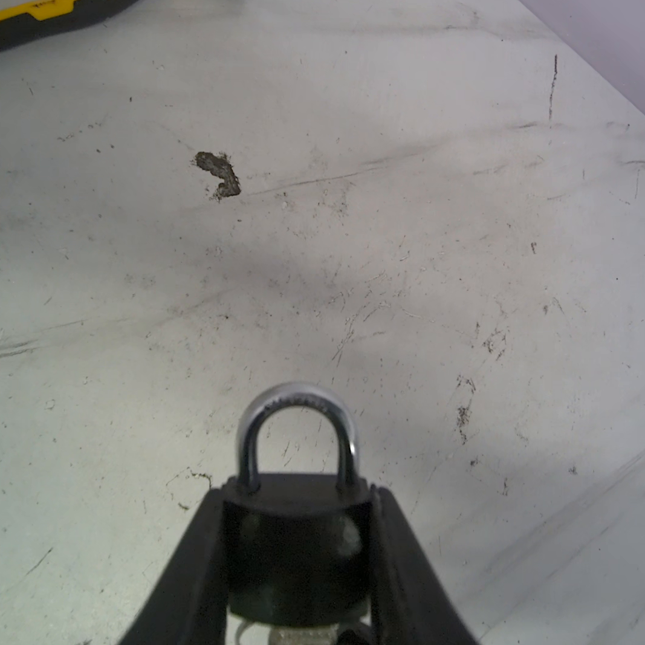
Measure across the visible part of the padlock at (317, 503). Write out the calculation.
Real size ≈ 2.9 cm
Endpoints: (224, 509), (371, 501)
Size in pixels = √((371 − 224)² + (509 − 501)²) = 147 px
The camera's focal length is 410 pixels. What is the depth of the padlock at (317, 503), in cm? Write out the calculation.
Distance = focal length × real size ÷ size in pixels = 410 × 2.9 ÷ 147 = 8.1 cm
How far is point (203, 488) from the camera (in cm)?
22.9
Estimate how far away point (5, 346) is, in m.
0.192
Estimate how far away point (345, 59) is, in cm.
29.7
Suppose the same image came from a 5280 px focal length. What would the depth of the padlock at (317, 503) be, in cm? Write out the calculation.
Distance = focal length × real size ÷ size in pixels = 5280 × 2.9 ÷ 147 = 104.2 cm
